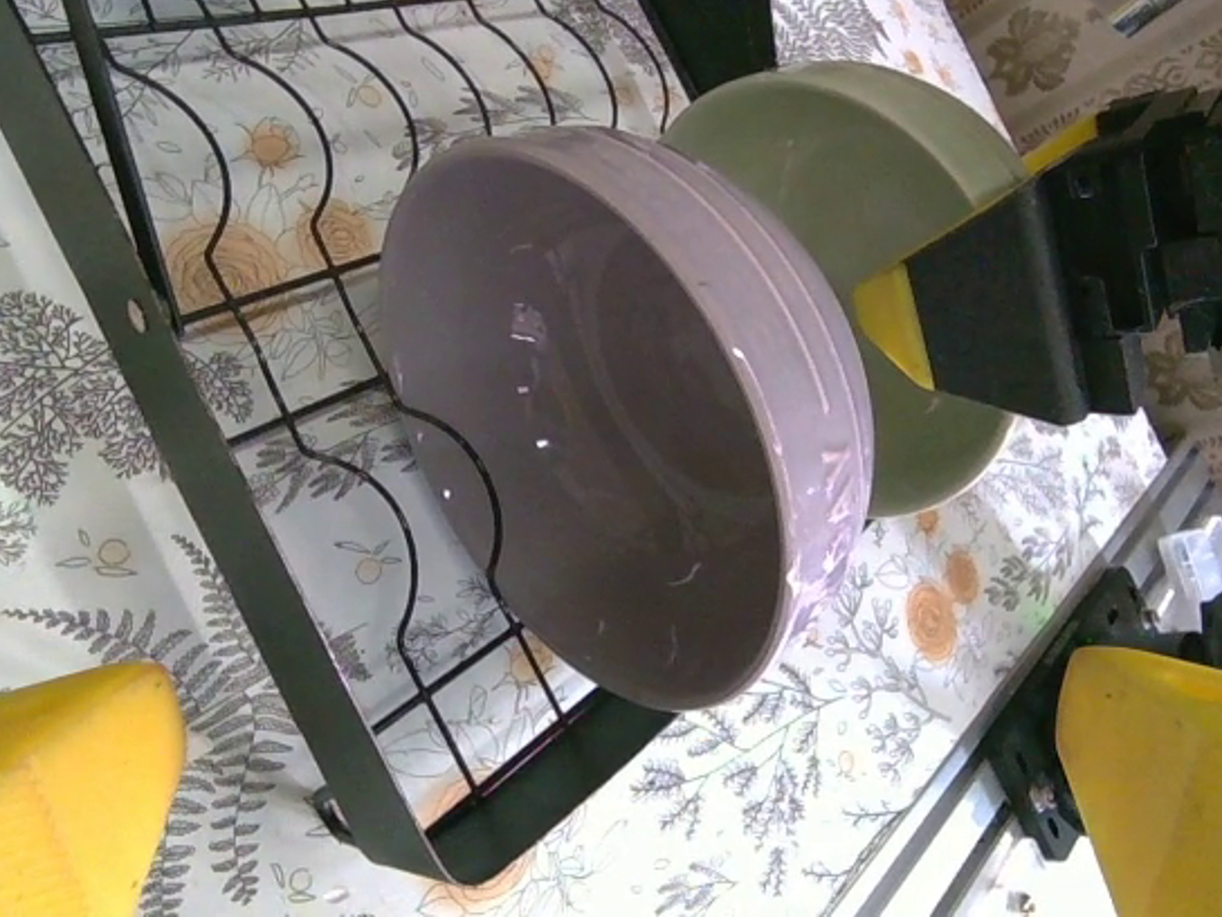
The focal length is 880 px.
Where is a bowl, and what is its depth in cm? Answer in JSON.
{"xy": [632, 344], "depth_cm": 26.0}
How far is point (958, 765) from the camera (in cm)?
41.6
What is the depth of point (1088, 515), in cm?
56.2
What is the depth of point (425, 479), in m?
0.299
